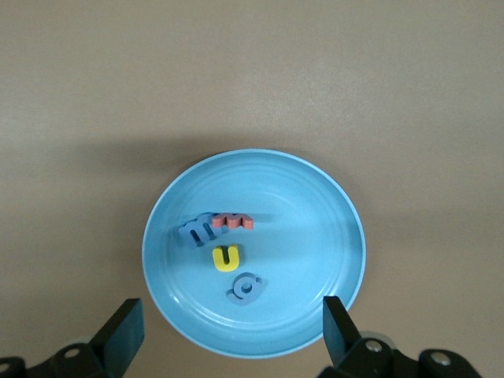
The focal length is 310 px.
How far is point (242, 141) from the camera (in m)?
0.274
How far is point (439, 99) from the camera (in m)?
0.268
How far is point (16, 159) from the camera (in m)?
0.276
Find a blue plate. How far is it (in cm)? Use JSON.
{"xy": [303, 248], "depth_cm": 28.6}
